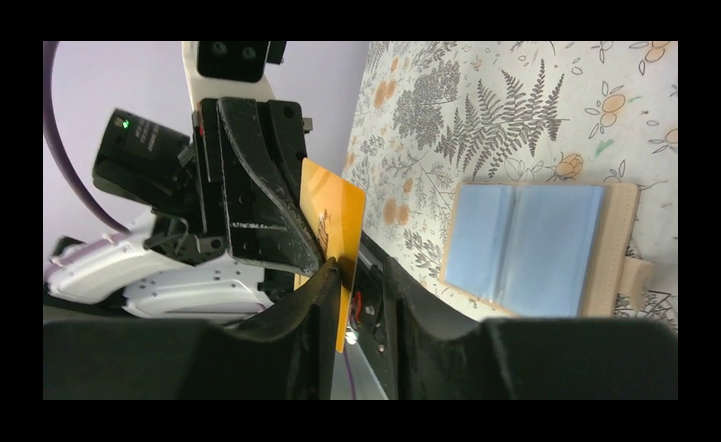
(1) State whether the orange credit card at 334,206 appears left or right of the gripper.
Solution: left
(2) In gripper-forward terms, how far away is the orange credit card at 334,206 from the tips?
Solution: 0.016 m
